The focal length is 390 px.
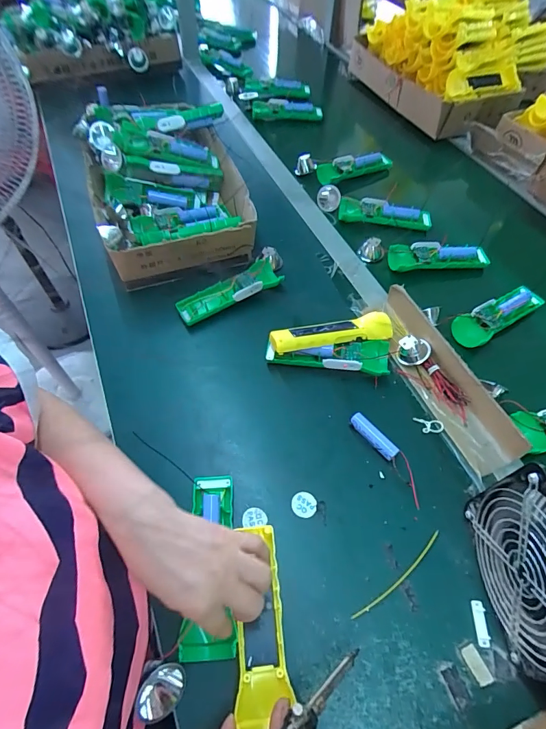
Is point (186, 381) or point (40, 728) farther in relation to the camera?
point (186, 381)

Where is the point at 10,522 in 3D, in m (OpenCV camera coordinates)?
(-0.167, 0.101, 0.251)

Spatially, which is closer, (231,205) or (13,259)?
(231,205)

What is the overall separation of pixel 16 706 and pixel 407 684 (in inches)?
12.30

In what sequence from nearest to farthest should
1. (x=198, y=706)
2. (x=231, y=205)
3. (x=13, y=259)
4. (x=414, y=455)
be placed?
(x=198, y=706) → (x=414, y=455) → (x=231, y=205) → (x=13, y=259)

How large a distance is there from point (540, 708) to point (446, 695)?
3.16 inches

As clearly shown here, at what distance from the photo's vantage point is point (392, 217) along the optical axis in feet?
2.349

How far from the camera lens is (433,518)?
434mm

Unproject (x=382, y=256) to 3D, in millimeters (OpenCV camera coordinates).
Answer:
(188, -185, 675)

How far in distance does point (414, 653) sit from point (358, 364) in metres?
0.307

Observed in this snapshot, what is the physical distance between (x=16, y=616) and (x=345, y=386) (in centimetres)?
39.8

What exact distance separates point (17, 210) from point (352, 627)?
1.555 metres

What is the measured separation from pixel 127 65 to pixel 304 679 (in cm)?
136.2

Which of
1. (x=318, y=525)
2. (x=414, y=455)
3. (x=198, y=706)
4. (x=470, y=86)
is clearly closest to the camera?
(x=198, y=706)

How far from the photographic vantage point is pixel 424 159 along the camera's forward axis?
1.003 meters

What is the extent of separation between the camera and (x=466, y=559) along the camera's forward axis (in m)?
0.412

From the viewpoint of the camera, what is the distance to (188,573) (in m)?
0.294

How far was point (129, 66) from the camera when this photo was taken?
1092 mm

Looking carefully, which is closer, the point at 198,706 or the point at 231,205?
the point at 198,706

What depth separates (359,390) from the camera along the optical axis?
0.517 metres

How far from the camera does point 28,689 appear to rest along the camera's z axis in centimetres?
22.4

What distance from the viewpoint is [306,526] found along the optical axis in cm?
42.9

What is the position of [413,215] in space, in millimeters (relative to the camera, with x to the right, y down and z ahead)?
(253, -268, 711)
